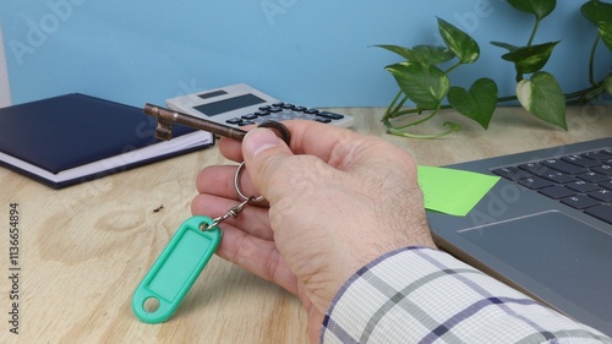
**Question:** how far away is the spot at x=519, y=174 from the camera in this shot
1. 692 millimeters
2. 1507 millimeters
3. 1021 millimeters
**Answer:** 1

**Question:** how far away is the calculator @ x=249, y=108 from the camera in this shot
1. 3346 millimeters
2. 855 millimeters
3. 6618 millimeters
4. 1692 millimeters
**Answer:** 2

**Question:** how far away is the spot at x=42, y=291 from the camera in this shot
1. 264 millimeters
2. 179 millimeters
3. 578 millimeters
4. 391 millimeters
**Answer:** 3

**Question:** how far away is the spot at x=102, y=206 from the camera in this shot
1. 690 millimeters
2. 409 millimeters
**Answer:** 1

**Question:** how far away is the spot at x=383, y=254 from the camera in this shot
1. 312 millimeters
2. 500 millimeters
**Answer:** 2

